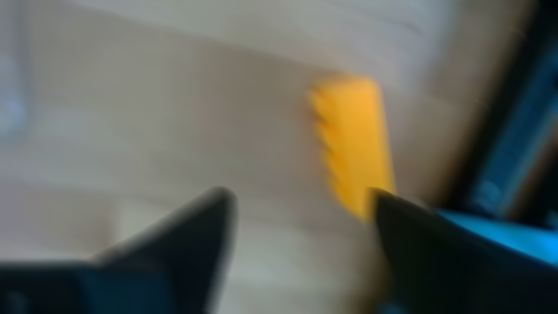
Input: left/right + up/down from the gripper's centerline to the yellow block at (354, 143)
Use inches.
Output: right 0.9 in, then up 0.6 in
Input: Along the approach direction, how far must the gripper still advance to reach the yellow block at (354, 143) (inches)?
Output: 1.0 in
